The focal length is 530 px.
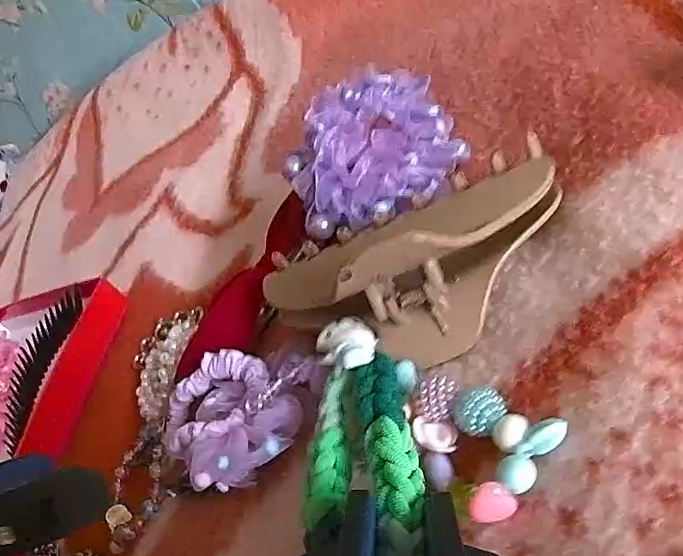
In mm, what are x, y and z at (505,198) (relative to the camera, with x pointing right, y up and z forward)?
(51, 26, 162)

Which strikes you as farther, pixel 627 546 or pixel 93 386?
pixel 93 386

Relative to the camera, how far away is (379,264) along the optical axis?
0.157 m

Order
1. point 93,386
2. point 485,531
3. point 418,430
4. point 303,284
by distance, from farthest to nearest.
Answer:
point 93,386 > point 303,284 > point 418,430 > point 485,531

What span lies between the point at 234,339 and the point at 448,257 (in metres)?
0.106

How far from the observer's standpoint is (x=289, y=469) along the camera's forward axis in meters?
0.167

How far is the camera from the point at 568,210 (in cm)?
16.9

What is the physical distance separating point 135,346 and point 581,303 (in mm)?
258

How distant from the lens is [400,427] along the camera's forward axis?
131 millimetres

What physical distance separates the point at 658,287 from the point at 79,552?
283 millimetres

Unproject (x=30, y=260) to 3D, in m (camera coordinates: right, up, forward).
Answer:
(-0.332, 0.031, 0.497)

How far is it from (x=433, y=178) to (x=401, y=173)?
0.041 ft

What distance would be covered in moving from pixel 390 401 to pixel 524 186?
0.268 feet

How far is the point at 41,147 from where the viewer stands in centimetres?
61.5

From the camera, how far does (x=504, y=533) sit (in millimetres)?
111

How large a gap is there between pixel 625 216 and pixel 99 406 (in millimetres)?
285

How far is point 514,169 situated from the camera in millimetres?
171

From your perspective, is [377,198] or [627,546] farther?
[377,198]

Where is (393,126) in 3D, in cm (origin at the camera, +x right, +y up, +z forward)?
(2.0, 6.2, 21.1)

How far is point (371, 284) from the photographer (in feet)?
0.523

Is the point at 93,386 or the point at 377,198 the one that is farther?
the point at 93,386

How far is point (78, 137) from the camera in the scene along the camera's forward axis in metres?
0.559

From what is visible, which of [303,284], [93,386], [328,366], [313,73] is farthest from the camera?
[313,73]
